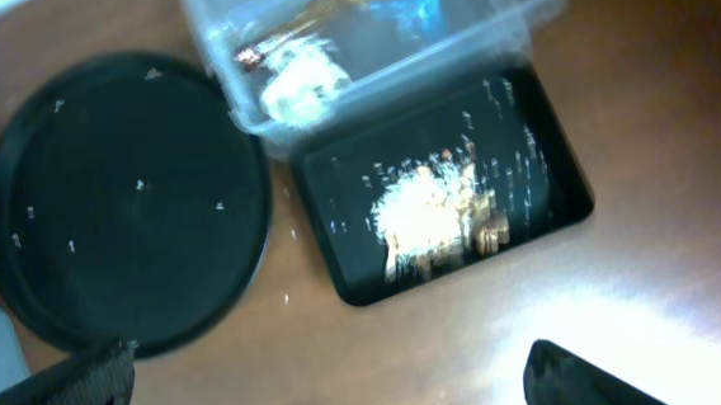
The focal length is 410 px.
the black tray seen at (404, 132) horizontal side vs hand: right
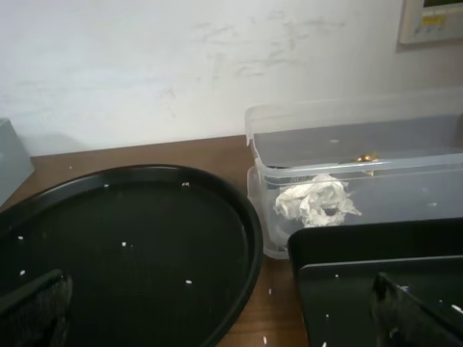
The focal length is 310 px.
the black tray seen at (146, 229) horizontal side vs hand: left
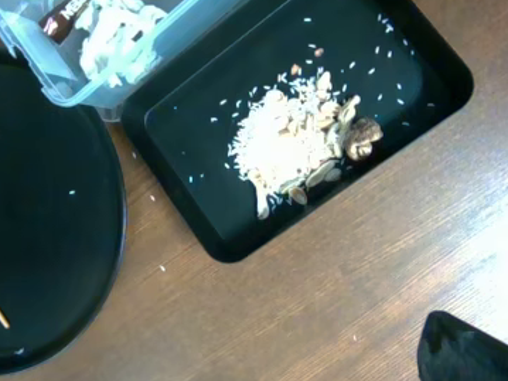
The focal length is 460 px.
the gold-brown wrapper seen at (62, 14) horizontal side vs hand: left
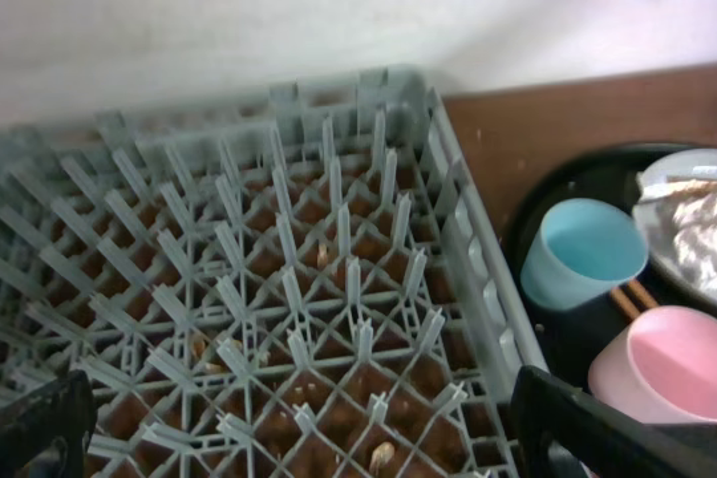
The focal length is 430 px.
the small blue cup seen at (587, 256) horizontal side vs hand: right
